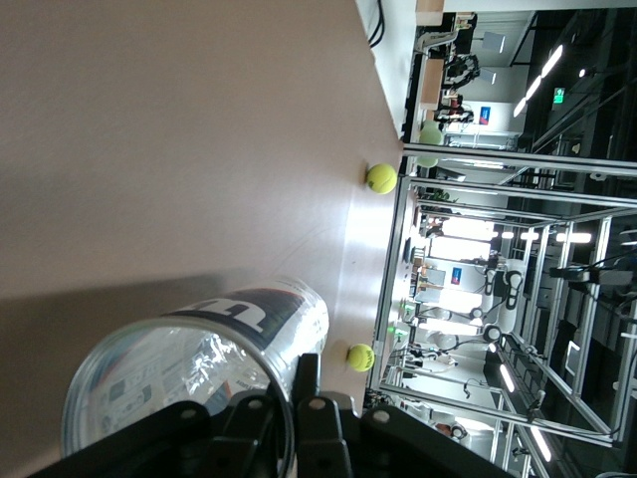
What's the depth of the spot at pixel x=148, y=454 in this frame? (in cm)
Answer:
9.8 cm
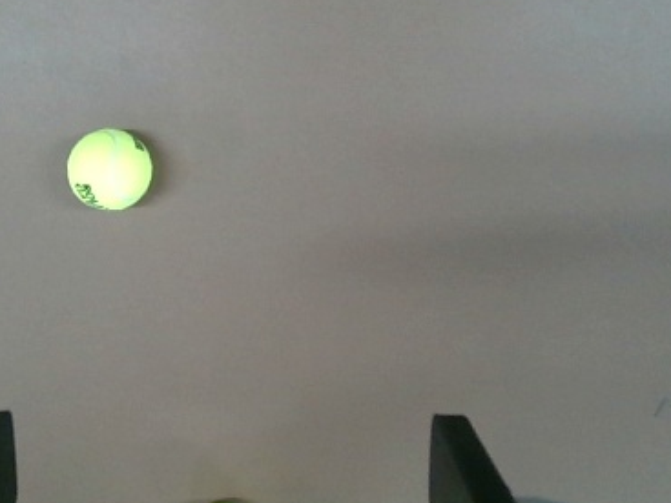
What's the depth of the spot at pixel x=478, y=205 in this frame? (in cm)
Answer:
63.9 cm
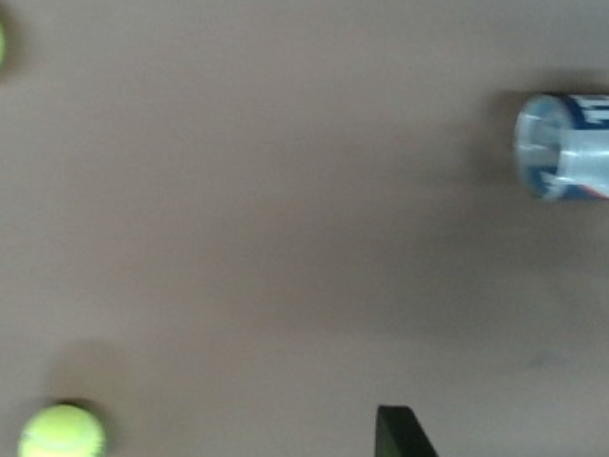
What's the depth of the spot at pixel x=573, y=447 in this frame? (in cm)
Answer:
67.8 cm
